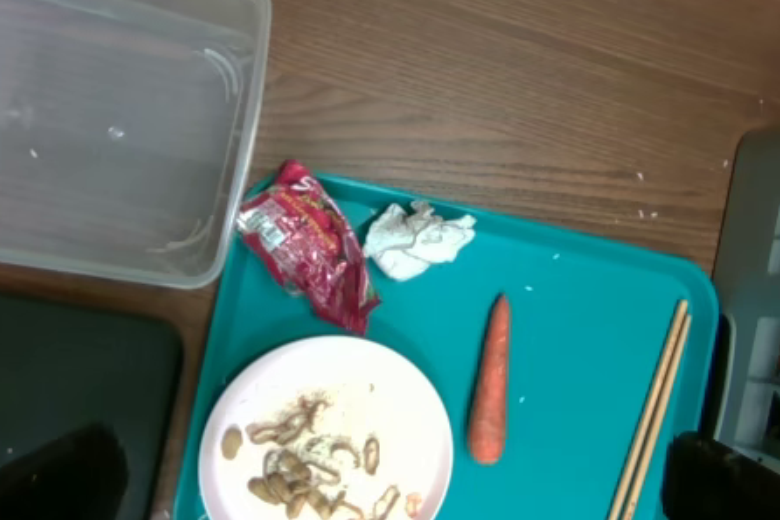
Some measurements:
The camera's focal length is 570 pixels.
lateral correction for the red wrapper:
left
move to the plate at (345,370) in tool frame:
3.7 cm to the left, 19.6 cm down, 27.5 cm forward
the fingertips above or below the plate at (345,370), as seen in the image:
below
